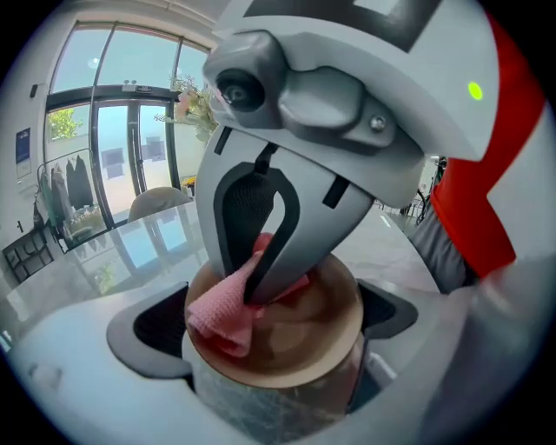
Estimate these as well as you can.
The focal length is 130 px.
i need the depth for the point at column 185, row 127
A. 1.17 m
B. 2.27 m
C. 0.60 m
B.
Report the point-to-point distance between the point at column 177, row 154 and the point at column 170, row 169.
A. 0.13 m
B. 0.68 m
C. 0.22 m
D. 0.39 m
D.
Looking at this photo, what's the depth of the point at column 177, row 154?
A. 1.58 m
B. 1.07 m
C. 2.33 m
C.
